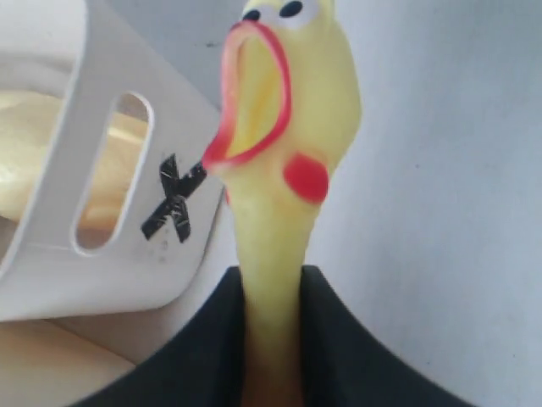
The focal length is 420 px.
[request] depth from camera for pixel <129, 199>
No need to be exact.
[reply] 216mm.
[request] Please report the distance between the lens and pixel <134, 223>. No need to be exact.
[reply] 222mm.
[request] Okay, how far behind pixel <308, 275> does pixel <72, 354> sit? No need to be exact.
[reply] 158mm.
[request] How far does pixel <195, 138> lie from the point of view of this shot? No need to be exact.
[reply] 258mm.
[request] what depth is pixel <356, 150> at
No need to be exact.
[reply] 269mm.
